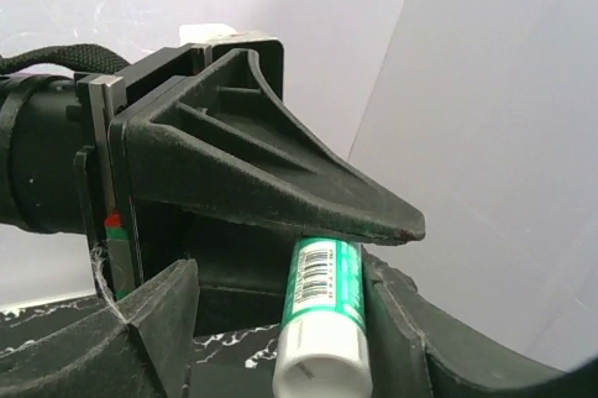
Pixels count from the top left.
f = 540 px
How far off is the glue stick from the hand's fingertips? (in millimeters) 41mm
